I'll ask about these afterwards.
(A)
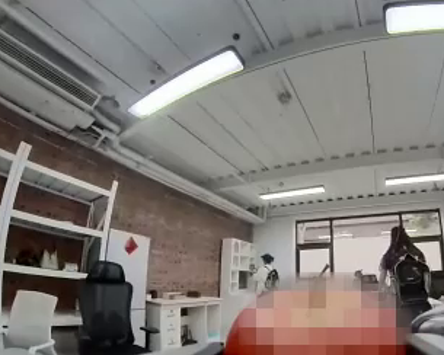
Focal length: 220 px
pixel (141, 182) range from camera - 2.6m.
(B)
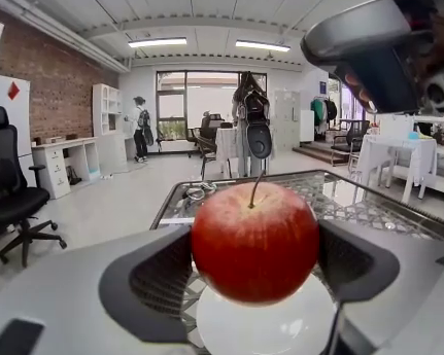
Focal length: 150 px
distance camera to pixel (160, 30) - 1.7m.
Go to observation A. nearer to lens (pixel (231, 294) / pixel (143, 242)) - Pixel (143, 242).
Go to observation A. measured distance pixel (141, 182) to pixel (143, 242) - 0.8m.
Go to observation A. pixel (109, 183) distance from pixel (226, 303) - 2.2m.
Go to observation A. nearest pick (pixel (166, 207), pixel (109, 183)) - Pixel (109, 183).
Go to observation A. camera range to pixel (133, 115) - 2.1m.
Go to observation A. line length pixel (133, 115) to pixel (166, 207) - 1.2m.
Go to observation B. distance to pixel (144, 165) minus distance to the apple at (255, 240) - 2.6m.
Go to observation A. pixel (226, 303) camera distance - 2.9m.
